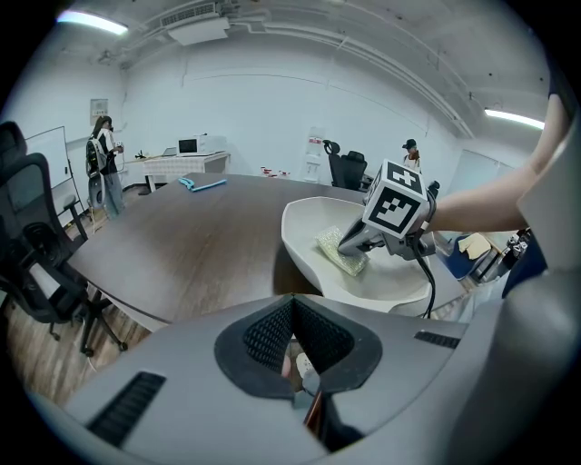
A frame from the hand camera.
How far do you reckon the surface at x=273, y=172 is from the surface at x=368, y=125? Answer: 2.140 meters.
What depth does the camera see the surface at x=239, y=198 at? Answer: 0.508 meters.
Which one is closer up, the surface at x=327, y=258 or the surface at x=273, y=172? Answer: The surface at x=327, y=258.
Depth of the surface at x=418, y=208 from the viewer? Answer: 0.135 meters.
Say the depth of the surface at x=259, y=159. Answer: 2.414 meters.
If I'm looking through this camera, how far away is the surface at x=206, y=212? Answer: 0.396 meters.
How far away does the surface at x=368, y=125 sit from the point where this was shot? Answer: 2.176 meters.
